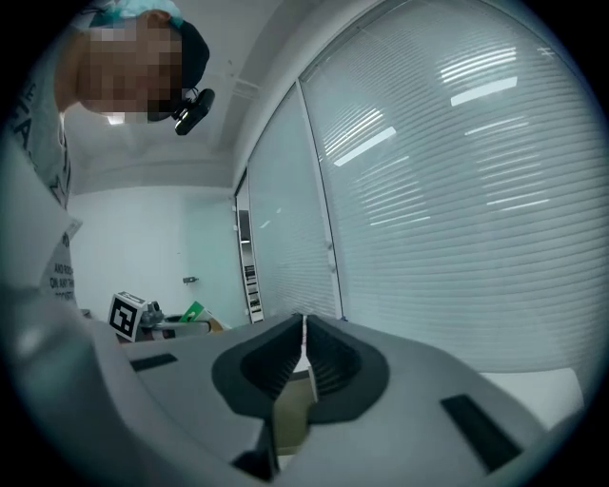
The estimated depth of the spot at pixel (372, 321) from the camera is 0.47 m.
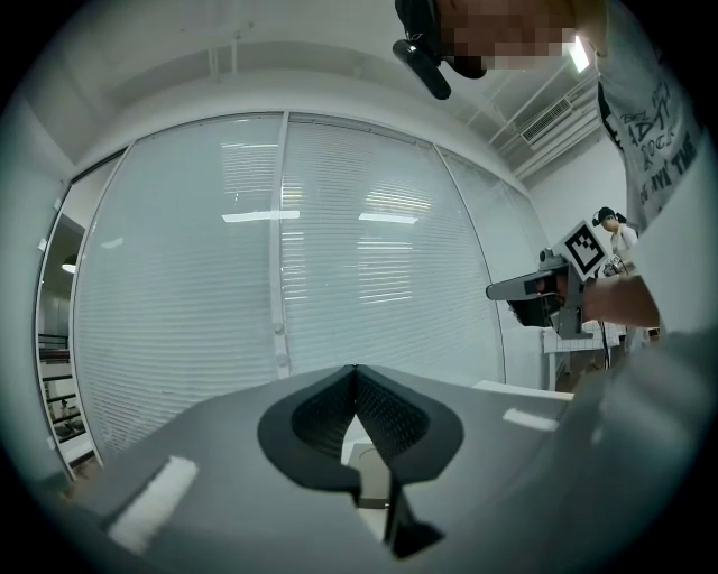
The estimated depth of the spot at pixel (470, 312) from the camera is 0.74 m.
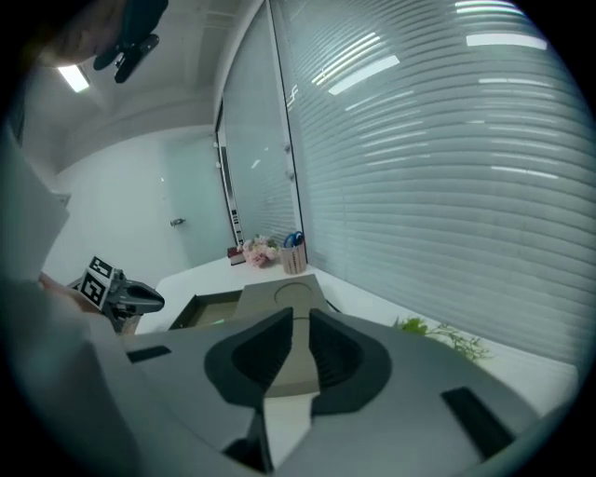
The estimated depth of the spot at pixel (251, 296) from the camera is 0.29 m.
